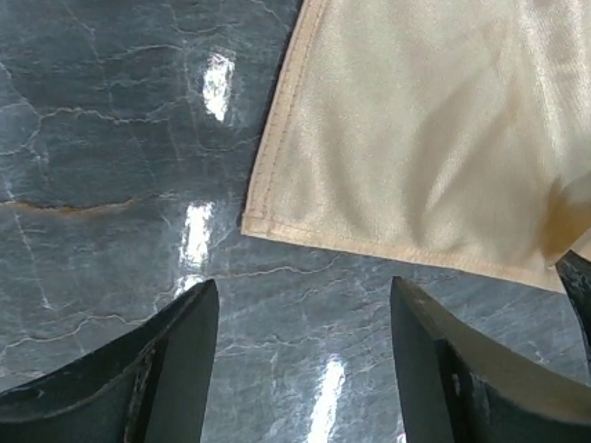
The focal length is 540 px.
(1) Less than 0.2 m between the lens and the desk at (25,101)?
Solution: yes
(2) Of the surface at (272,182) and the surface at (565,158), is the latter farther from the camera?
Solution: yes
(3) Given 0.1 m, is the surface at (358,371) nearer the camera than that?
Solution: no
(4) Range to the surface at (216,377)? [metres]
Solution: 0.204 m
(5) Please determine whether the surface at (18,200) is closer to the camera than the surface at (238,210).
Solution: yes
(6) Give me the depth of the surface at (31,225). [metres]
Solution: 0.155 m
